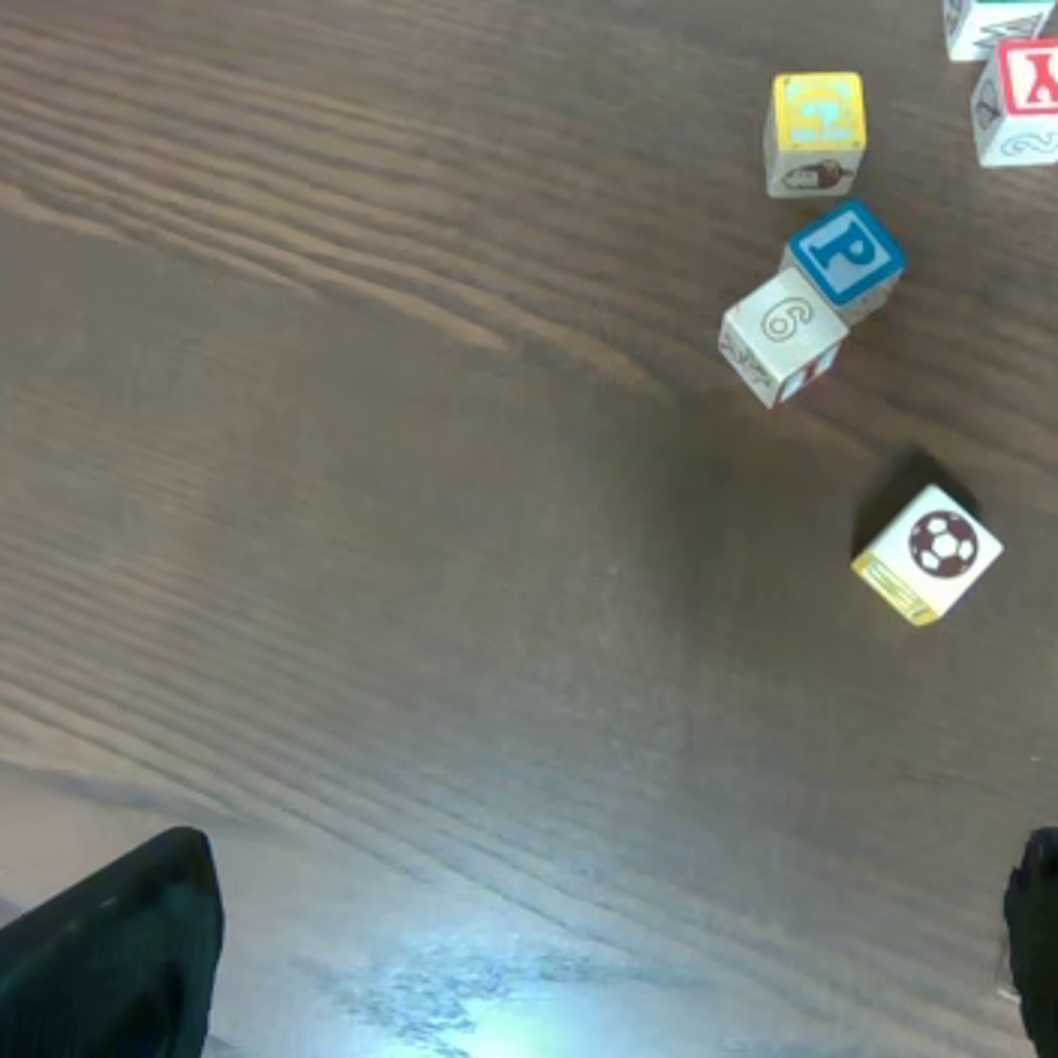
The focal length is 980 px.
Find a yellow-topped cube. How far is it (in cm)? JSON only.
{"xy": [816, 124], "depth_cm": 33.5}
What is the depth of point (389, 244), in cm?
36.6
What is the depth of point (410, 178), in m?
0.371
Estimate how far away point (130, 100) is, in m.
0.383
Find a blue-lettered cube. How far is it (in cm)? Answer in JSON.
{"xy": [849, 253], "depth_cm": 32.5}
